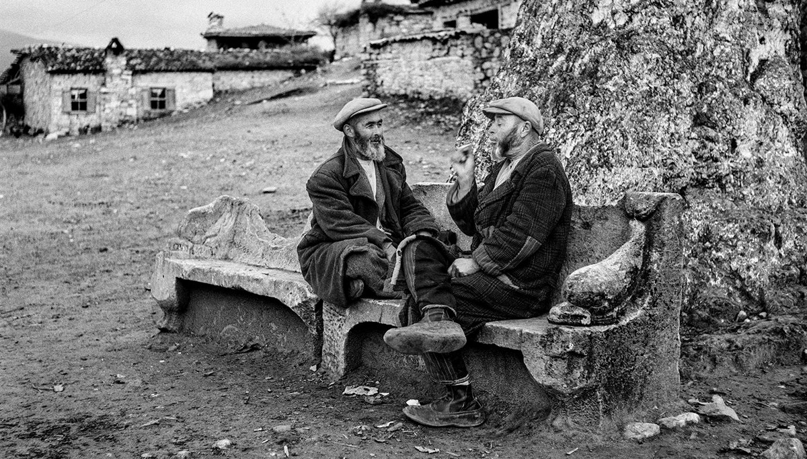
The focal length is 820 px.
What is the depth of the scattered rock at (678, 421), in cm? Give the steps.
Edge pixels: (659, 425), (699, 416)
Real span ~ 20.0 cm
Apparent span = sqrt((699 - 659)**2 + (425 - 416)**2) = 41 px
Depth = focal length * real span / apparent span = 820 * 20.0 / 41 = 400.0 cm
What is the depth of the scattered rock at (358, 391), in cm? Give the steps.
Edge pixels: (343, 390), (378, 391)
Real span ~ 20.3 cm
Apparent span = sqrt((378 - 343)**2 + (391 - 390)**2) = 35 px
Depth = focal length * real span / apparent span = 820 * 20.3 / 35 = 475.6 cm
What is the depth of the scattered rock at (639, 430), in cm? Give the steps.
Edge pixels: (623, 431), (660, 431)
Real span ~ 17.4 cm
Apparent span = 660 - 623 = 37 px
Depth = focal length * real span / apparent span = 820 * 17.4 / 37 = 385.6 cm
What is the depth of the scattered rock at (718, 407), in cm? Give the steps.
Edge pixels: (697, 411), (738, 417)
Real span ~ 20.8 cm
Apparent span = sqrt((738 - 697)**2 + (417 - 411)**2) = 41 px
Depth = focal length * real span / apparent span = 820 * 20.8 / 41 = 416.0 cm
